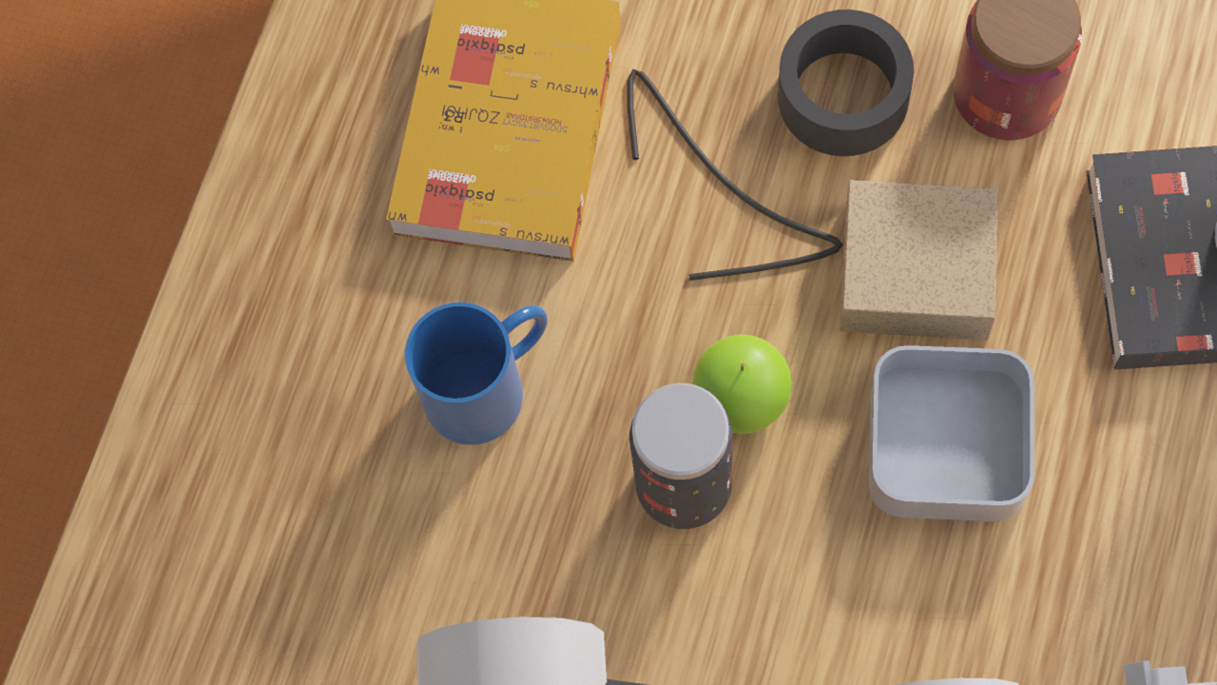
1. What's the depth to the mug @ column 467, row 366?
roughly 1.66m
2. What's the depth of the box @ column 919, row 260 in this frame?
roughly 1.62m
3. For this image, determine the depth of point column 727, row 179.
roughly 1.70m
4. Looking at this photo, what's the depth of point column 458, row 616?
roughly 1.60m
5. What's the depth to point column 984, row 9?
roughly 1.60m
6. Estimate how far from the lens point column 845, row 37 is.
roughly 1.71m
